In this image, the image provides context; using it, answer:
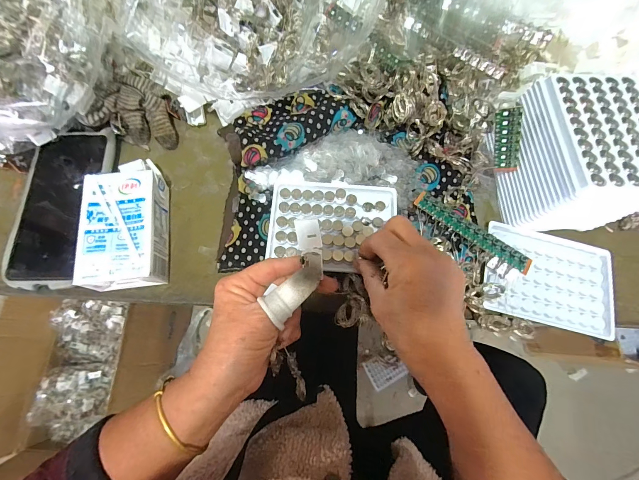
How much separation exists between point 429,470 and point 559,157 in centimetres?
38.4

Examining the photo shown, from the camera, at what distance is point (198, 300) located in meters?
0.310

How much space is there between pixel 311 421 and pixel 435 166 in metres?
0.329

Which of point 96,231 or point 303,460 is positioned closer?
point 96,231

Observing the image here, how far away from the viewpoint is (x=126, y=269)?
0.901 ft

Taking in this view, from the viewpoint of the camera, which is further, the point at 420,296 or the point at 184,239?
the point at 184,239

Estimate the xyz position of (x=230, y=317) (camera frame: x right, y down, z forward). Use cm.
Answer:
(-6.9, 5.9, 24.1)

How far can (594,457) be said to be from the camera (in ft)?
2.992

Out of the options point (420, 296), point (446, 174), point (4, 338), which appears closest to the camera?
point (420, 296)

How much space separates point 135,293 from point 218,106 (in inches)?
8.70

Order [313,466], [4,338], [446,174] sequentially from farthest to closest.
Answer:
1. [4,338]
2. [446,174]
3. [313,466]

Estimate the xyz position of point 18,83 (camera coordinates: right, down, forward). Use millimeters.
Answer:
(-282, -147, 292)

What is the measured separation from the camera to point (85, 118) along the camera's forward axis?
0.334m

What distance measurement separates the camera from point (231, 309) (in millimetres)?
243

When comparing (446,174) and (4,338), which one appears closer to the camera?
(446,174)

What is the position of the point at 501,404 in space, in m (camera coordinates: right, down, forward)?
(0.129, 0.117, 0.221)

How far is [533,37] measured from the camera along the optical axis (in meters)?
0.327

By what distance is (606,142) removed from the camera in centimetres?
27.4

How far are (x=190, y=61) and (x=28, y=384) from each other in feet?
2.797

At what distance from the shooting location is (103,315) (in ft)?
2.536

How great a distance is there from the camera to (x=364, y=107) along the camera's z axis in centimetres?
34.3

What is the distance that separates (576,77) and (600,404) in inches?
43.39

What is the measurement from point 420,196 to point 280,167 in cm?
15.6
